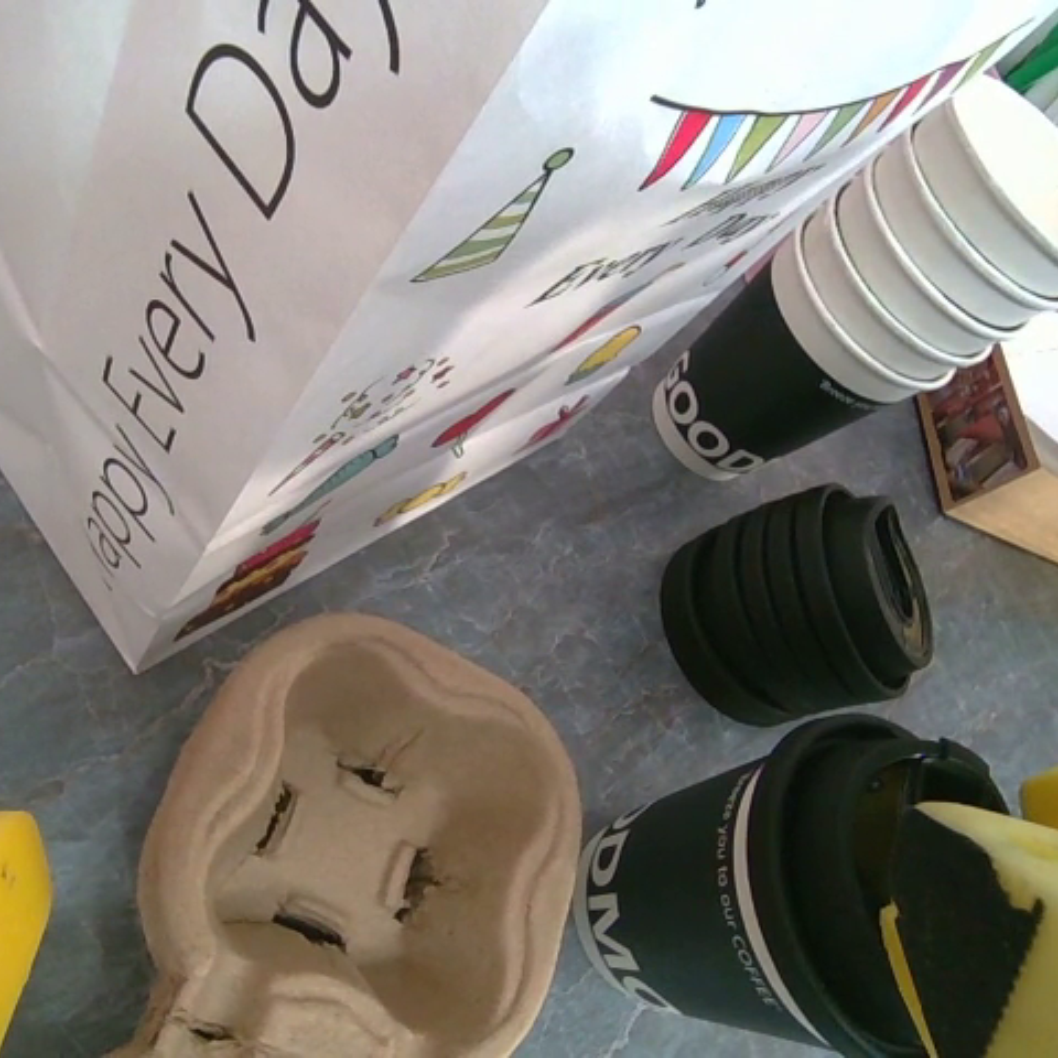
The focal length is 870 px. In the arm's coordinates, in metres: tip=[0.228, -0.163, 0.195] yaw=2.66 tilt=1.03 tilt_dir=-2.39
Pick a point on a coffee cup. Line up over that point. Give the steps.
Coffee cup: at (728, 909)
Spot straight below the gripper: (203, 920)
Error right in the image ≈ 0.118 m
Error up in the image ≈ 0.003 m
Image right, in the arm's axes = (cos(yaw), sin(yaw)) = (cos(2.66), sin(2.66)) = (-0.886, 0.463)
Image up, in the arm's axes = (-sin(yaw), cos(yaw)) = (-0.463, -0.886)
Move = error right × image right + error up × image up = 0.118 × (-0.886, 0.463) + 0.003 × (-0.463, -0.886) = (-0.106, 0.052) m
Goal = tip + move = (0.228, -0.163) + (-0.106, 0.052) = (0.122, -0.111) m
Distance to move = √((-0.106)² + 0.052²) = 0.118 m
Lined up already (within 0.02 m)? 0.118 ≥ 0.02, so no
